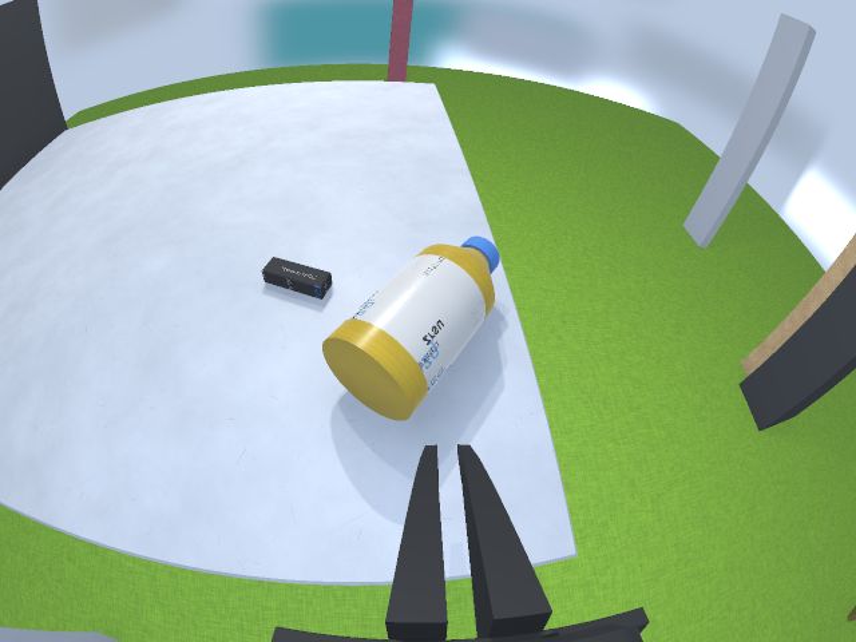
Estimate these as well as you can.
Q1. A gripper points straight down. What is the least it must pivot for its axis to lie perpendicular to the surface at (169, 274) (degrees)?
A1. 0°

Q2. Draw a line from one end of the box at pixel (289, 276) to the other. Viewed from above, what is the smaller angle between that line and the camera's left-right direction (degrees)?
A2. 16°

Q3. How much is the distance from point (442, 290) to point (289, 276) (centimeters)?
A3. 12.5 cm

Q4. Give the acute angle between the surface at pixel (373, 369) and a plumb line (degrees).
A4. 0°

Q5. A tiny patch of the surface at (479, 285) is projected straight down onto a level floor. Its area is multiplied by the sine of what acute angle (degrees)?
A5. 46°

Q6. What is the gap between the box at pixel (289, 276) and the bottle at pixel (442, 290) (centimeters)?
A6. 5.1 cm

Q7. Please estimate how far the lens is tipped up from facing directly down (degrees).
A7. 39°

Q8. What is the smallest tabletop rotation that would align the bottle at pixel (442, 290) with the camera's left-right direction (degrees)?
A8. 56°

